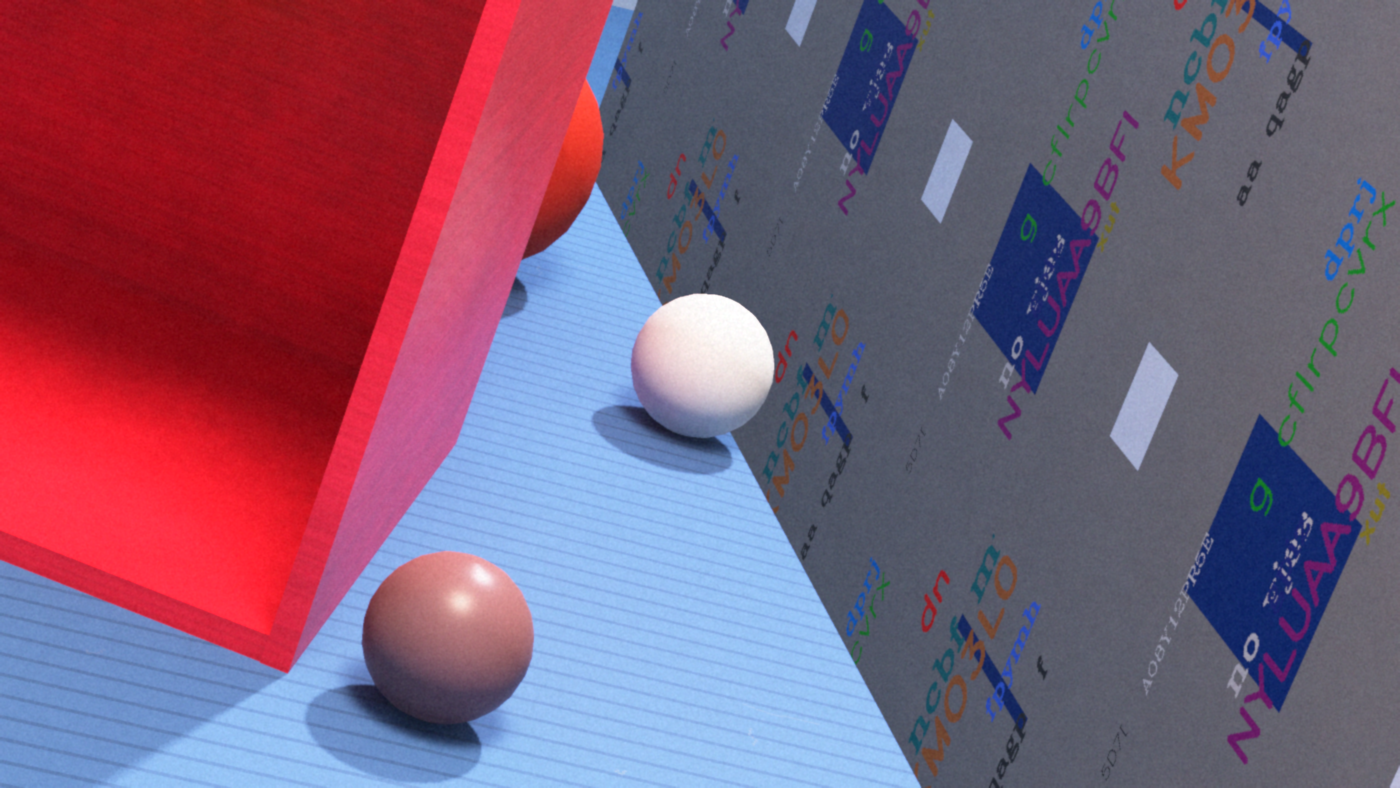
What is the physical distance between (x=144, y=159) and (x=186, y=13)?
40mm

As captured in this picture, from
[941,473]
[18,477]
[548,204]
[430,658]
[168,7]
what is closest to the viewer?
[430,658]

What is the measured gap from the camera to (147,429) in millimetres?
800

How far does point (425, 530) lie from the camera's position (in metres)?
0.820

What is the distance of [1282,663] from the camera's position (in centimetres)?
123.9

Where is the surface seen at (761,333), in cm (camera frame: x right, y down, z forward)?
(1.7, -1.7, 94.3)

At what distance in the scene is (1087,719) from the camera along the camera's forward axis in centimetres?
137.8

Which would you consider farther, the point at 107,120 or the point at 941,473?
the point at 941,473

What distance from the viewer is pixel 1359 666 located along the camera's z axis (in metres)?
1.187

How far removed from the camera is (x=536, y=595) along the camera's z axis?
806 millimetres

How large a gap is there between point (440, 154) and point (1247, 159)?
740mm

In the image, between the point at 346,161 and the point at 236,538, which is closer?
the point at 236,538

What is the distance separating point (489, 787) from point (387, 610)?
1.66 inches

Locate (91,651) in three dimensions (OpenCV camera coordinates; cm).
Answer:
(-12.4, 5.2, 69.4)

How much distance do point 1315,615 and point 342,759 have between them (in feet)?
2.006

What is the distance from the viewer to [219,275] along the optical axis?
0.879 m

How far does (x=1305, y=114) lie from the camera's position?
1.332m
